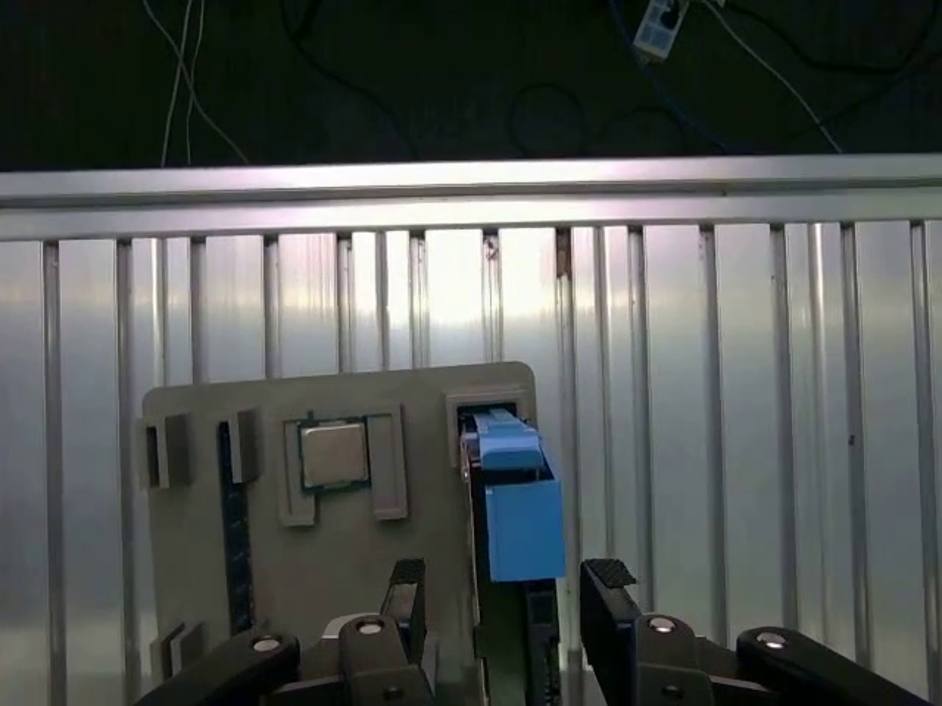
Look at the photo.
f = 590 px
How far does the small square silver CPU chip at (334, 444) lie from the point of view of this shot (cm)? About 30 centimetres
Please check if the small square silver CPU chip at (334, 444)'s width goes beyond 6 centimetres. Nope
